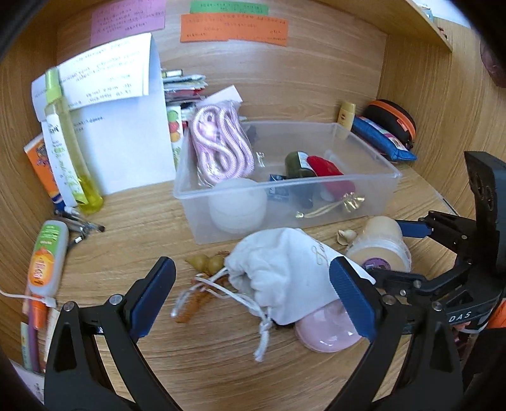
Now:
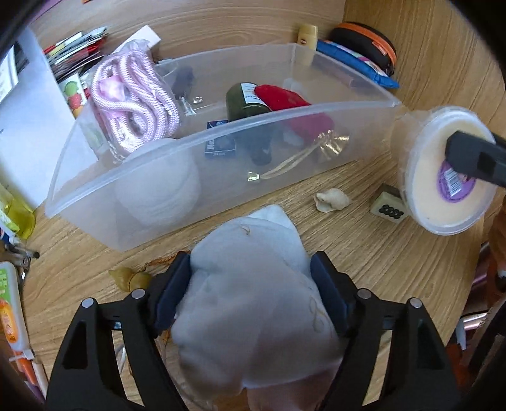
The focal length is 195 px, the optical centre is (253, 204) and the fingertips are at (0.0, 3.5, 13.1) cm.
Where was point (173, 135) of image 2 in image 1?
[248, 177]
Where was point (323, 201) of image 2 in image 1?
[342, 236]
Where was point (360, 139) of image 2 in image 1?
[372, 201]
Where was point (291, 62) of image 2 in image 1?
[332, 137]
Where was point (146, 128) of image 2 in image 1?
[229, 167]
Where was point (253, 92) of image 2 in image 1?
[305, 160]
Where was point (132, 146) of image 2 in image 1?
[216, 177]
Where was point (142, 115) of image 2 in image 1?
[227, 157]
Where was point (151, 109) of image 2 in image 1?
[235, 155]
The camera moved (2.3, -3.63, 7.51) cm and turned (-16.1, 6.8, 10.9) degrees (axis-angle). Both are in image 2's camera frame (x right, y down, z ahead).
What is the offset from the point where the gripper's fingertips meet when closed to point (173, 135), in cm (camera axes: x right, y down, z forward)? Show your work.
Match in image 1: (248, 177)
Lens distortion: too large to triangulate
Depth by eye ~ 16.6 cm
Right of the camera ~ -7.5 cm
Down from the camera ~ -6.5 cm
Offset = (right, down, depth) - fingertips = (-7.5, -6.5, 16.6) - (0.0, 3.5, 13.1) = (-7.5, -10.0, 3.5) cm
Between the fingers? no
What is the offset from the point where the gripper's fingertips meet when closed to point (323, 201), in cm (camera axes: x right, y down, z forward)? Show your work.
Match in image 1: (342, 236)
Lens distortion: too large to triangulate
Depth by eye ~ 13.8 cm
Right of the camera ~ 5.2 cm
Down from the camera ~ -0.2 cm
Offset = (right, down, depth) - fingertips = (5.2, -0.2, 13.8) - (0.0, 3.5, 13.1) = (5.2, -3.7, 0.7) cm
Between the fingers? no
